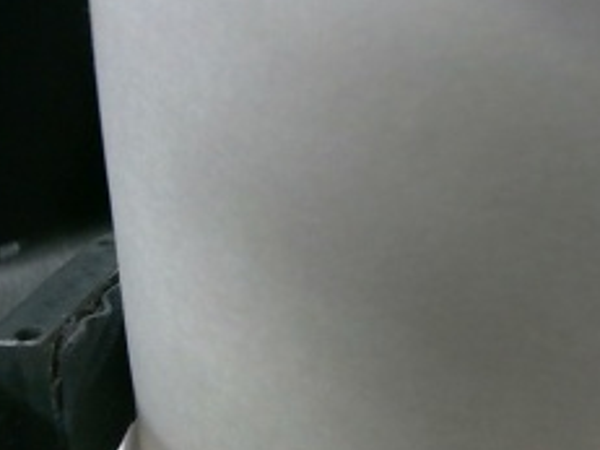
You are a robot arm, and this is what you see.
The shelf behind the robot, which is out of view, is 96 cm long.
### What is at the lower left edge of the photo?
a dark grey block-like part

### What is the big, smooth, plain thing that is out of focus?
It is a pale grey surface seen very close up, but what it belongs to isn't clear.

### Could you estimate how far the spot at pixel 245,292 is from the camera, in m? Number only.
0.050

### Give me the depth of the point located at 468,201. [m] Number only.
0.041

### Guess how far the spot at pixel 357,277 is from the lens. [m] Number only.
0.046

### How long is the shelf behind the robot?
The shelf behind the robot is 96 cm long.

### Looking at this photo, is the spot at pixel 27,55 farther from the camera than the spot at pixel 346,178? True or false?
true

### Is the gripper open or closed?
It can't be told from this photo, because the gripper's jaws can't be clearly seen.

